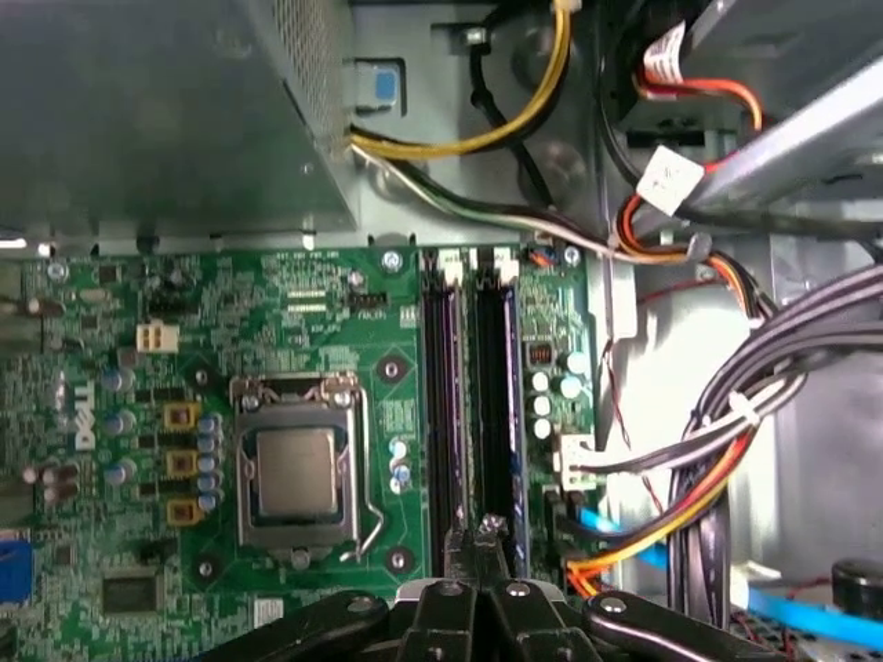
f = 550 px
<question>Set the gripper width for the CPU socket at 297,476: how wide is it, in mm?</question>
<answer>around 46 millimetres</answer>
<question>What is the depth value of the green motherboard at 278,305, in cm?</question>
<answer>around 21.8 centimetres</answer>
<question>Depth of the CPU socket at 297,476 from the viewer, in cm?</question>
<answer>around 20.9 centimetres</answer>
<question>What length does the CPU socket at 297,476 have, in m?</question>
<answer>around 0.066 metres</answer>
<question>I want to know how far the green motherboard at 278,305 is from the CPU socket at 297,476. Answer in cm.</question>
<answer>around 6.7 centimetres</answer>
